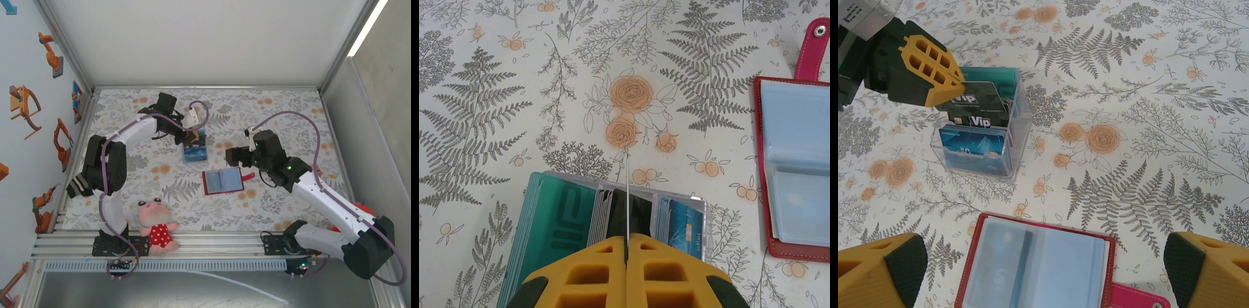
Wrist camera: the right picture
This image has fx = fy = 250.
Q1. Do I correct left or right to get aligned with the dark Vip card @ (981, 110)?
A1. Left.

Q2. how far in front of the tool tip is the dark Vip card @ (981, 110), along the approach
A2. 22.6 centimetres.

